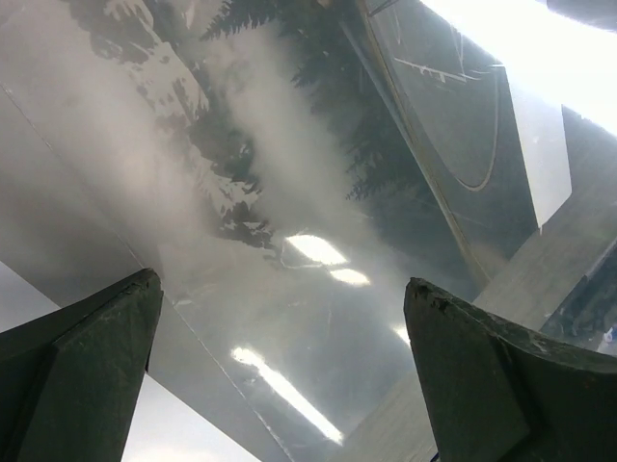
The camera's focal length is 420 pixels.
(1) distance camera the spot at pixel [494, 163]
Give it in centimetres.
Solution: 24.4 cm
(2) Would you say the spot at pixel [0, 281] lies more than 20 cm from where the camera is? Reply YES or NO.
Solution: NO
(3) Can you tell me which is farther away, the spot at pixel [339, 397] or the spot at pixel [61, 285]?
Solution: the spot at pixel [339, 397]
